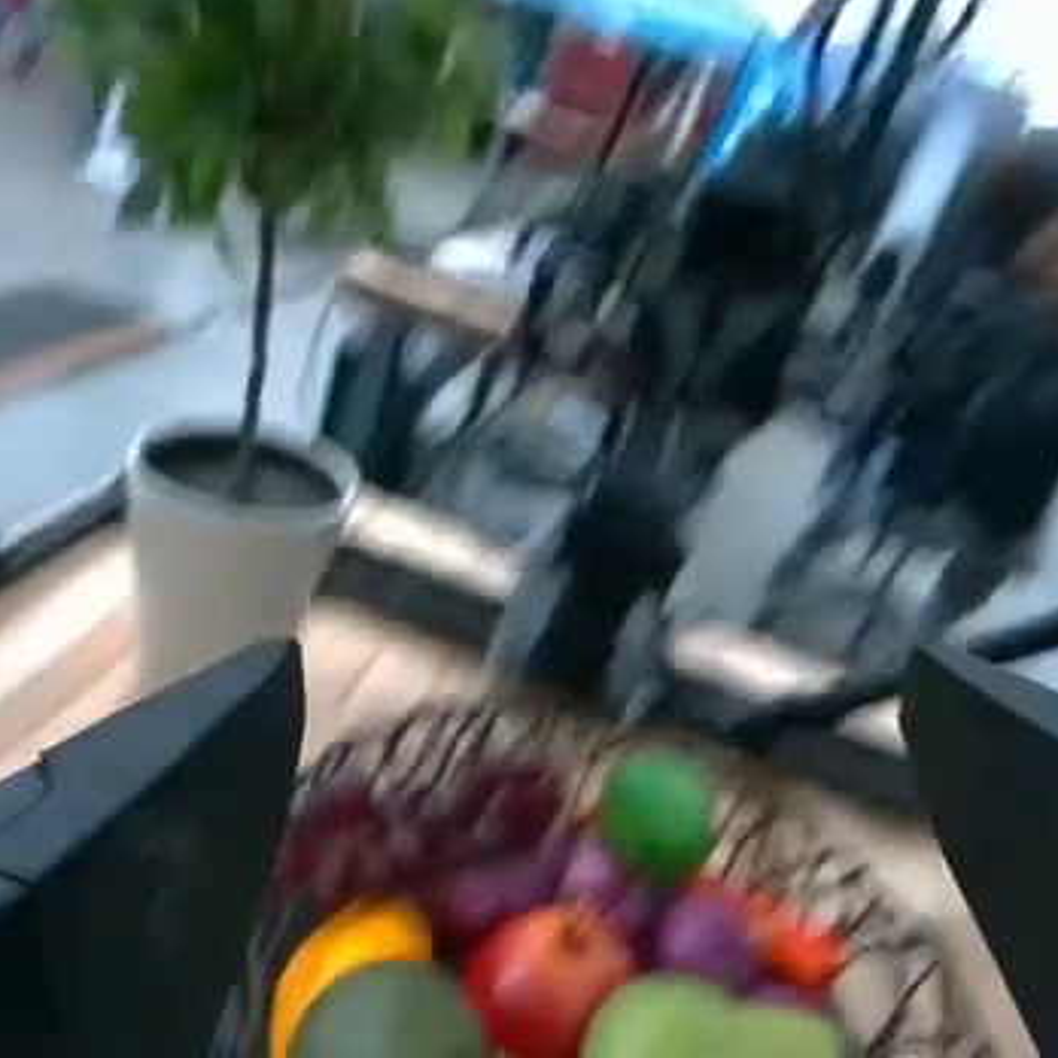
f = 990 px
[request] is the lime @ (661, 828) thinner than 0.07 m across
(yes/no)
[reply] Yes
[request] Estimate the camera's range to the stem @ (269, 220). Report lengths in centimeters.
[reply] About 46.8 cm
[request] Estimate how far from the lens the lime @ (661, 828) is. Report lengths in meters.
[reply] About 0.466 m
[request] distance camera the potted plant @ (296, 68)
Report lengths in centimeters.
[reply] About 42.0 cm
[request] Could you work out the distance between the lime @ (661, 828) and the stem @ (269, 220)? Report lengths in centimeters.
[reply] About 34.4 cm
